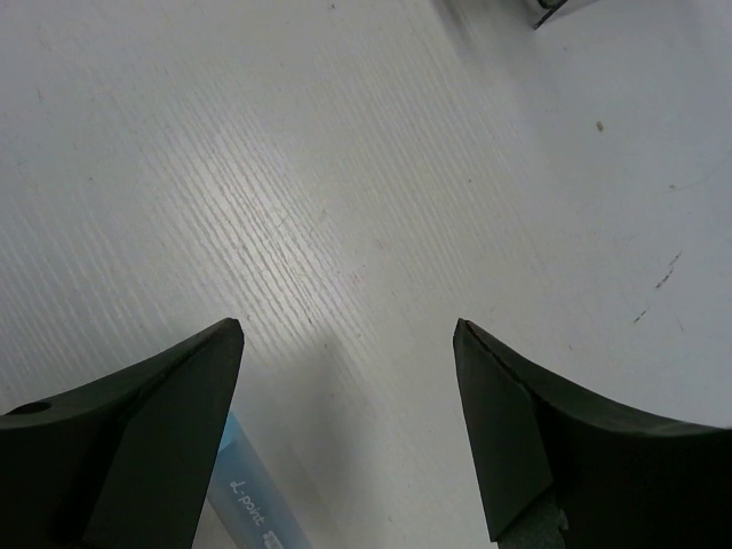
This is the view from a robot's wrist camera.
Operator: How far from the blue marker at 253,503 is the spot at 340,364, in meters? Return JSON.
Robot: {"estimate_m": 0.07}
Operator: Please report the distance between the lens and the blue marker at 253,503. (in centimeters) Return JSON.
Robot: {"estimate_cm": 19}
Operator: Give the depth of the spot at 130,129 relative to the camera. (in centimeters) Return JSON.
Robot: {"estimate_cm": 19}
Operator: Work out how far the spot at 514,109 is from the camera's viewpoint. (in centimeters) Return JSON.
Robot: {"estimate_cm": 27}
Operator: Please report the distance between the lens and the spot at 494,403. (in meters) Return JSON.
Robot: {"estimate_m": 0.10}
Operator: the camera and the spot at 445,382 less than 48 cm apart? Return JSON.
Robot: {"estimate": true}
